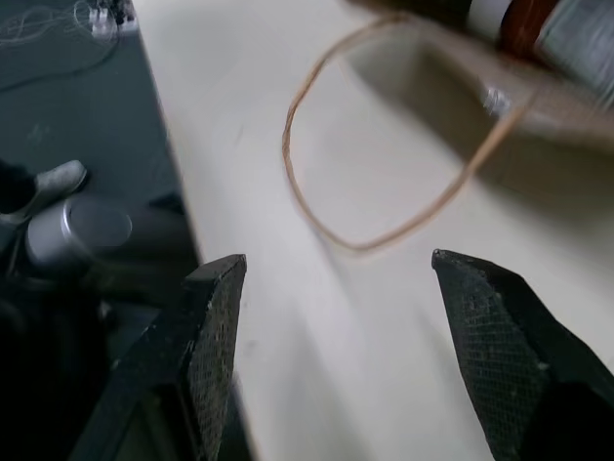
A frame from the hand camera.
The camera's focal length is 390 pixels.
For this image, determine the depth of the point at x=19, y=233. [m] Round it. 0.37m
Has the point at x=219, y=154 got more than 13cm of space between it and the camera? yes
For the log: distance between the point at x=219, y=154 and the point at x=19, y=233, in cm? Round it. 27cm
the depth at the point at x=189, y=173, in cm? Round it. 23cm
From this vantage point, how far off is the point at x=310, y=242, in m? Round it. 0.20m
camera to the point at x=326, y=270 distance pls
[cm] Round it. 19cm
